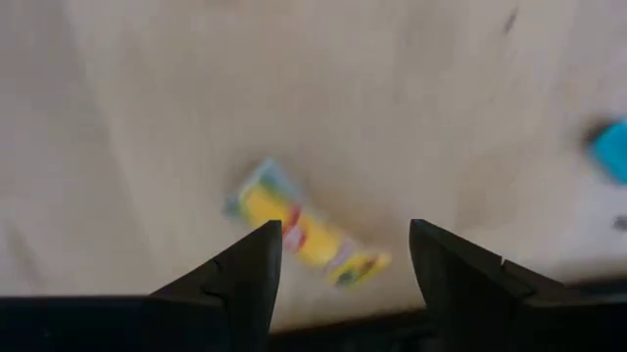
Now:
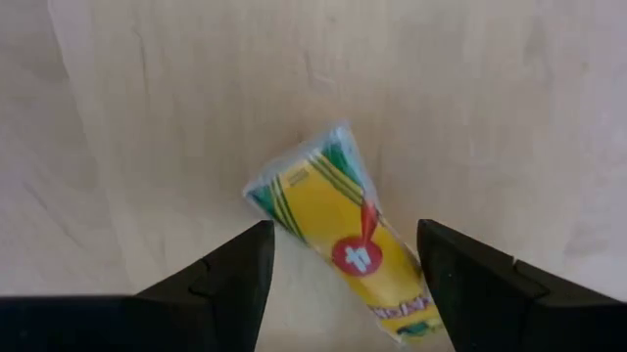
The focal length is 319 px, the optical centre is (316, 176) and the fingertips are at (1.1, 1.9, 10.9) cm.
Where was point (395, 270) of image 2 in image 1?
[319, 240]
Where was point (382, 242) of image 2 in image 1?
[307, 224]
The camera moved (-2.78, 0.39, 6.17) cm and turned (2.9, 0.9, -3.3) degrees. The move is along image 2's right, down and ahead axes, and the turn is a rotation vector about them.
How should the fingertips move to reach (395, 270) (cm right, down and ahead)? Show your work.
Match in image 1: (319, 240)
Lens distortion: small
Corrected for the turn = (319, 240) rotated by (-2.9, -0.9, 3.3) degrees = (310, 257)
Shift in x = 310 - 395 = -85 px
Pixels from centre = 310 - 316 = -6 px
Depth = (focal length * move right - pixels from centre * move ahead) / shift = (319 * (-2.78) - (-6) * 6.17) / (-85) = (-886.82 - (-37.02)) / (-85) = -849.8 / (-85) = 10.0 cm
Right of the camera = (x - centre x) * depth / focal length = (395 - 316) * 10.0 / 319 = 2.5 cm
Down from the camera = (y - centre y) * depth / focal length = (270 - 176) * 10.0 / 319 = 2.9 cm
Offset = (right, down, depth) - fingertips = (2.5, 2.9, 10.0) - (1.1, 1.9, 10.9) = (1.4, 1.0, -0.9) cm
Between the fingers? yes
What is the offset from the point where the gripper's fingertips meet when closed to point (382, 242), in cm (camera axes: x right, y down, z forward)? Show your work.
Match in image 1: (307, 224)
Lens distortion: small
Corrected for the turn = (307, 224) rotated by (-2.9, -0.9, 3.3) degrees = (299, 240)
Shift in x = 299 - 382 = -83 px
Pixels from centre = 299 - 316 = -17 px
Depth = (focal length * move right - pixels from centre * move ahead) / shift = (319 * (-2.78) - (-17) * 6.17) / (-83) = (-886.82 - (-104.89)) / (-83) = -781.93 / (-83) = 9.4 cm
Right of the camera = (x - centre x) * depth / focal length = (382 - 316) * 9.4 / 319 = 1.9 cm
Down from the camera = (y - centre y) * depth / focal length = (242 - 176) * 9.4 / 319 = 1.9 cm
Offset = (right, down, depth) - fingertips = (1.9, 1.9, 9.4) - (1.1, 1.9, 10.9) = (0.8, 0.0, -1.5) cm
Between the fingers? yes
